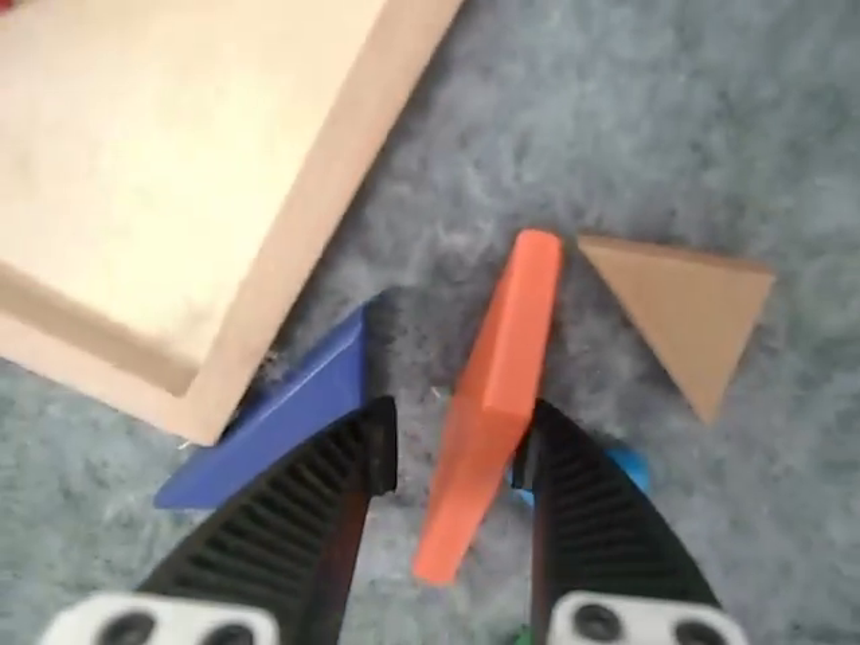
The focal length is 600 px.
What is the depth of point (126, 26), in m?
0.100
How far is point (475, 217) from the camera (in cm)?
11.4
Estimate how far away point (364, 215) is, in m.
0.114
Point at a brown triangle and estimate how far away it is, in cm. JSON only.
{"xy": [685, 309], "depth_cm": 11.2}
